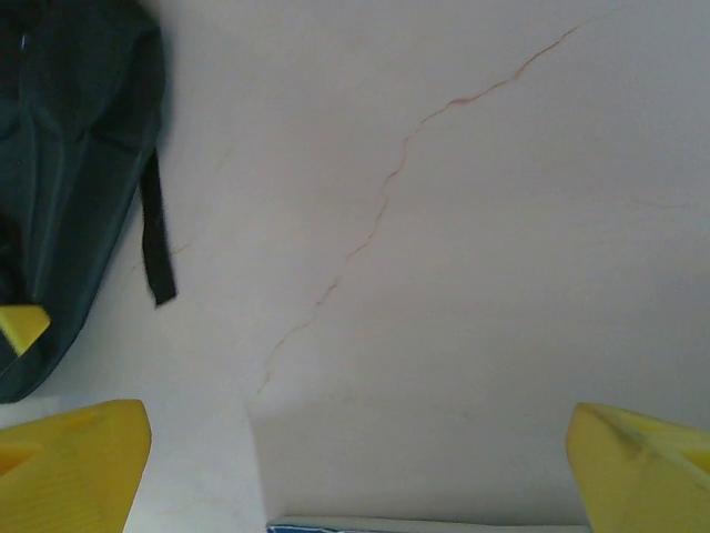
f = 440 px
Which is farther from the spot the photo was taken from, pixel column 332, row 318 or pixel column 475, row 217?
Answer:
pixel column 332, row 318
Pick the farther one: pixel column 543, row 149 or pixel column 62, row 373.
Answer:
pixel column 62, row 373
what depth is pixel column 101, row 64 at
Use mm.
Answer:
269
